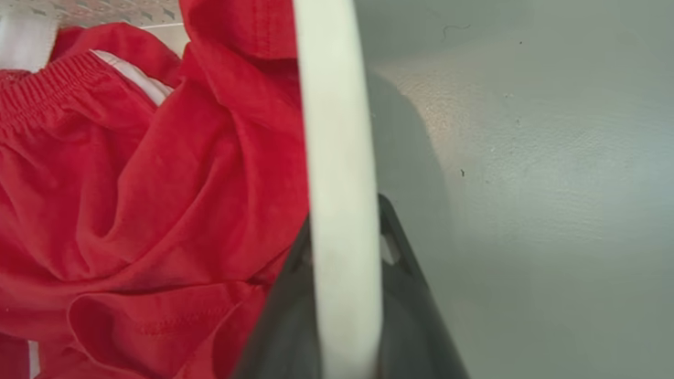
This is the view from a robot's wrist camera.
Tell me the distance from the viewpoint to the point at (629,36). Measure in cm. Around 20.3 cm.
Tell me the distance from the viewpoint to the point at (652,93). Measure in cm. Around 20.2 cm.
Tell me the distance from the viewpoint to the point at (276,32). Measure in cm. Around 16.3 cm.
